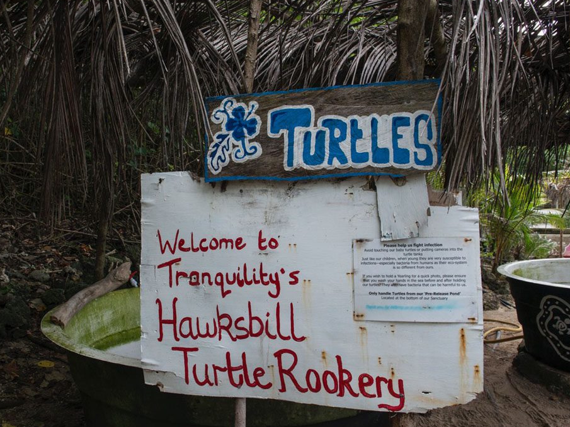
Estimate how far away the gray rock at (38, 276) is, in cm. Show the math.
Edge pixels: (28, 276), (50, 276)
True size ≈ 16.9 cm
Size in the image = 50 - 28 = 22 px
Focal length ≈ 500 px
Depth = focal length * true size / size in the image = 500 * 16.9 / 22 = 384.1 cm
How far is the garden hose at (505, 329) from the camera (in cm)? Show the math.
Edge pixels: (483, 335), (523, 335)
True size ≈ 32.4 cm
Size in the image = 523 - 483 = 40 px
Depth = focal length * true size / size in the image = 500 * 32.4 / 40 = 405.0 cm
